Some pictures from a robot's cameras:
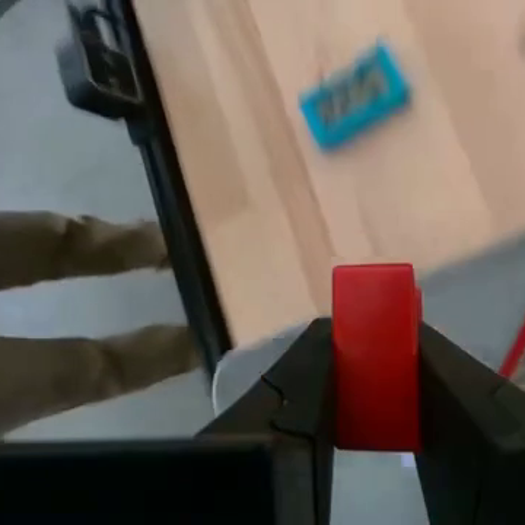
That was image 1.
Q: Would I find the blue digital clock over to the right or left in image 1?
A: right
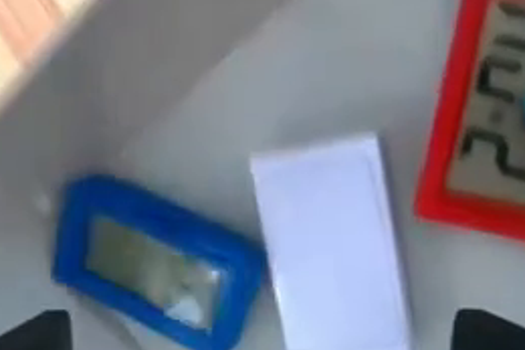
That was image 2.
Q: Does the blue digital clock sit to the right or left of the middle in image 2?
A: left
